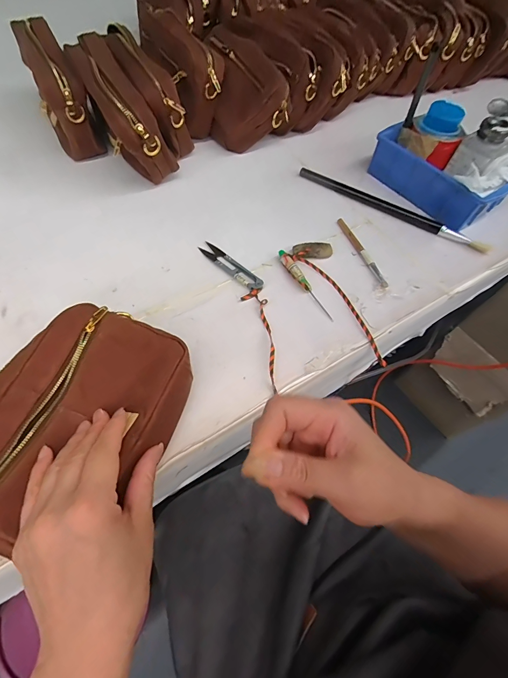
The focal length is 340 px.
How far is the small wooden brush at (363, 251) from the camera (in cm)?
47.0
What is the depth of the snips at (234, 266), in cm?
43.3
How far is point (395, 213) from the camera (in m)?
0.504
